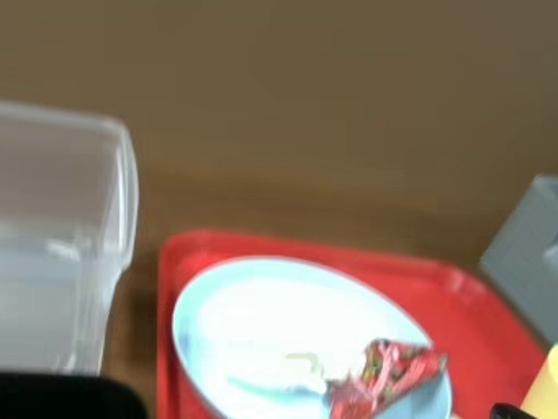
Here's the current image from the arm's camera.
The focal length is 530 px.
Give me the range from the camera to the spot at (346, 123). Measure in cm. 61.5
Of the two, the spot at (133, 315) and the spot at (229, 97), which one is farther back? spot at (229, 97)
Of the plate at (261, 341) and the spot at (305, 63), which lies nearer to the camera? plate at (261, 341)
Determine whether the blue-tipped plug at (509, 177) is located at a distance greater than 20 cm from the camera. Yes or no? blue-tipped plug not visible
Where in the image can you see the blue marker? no blue marker visible
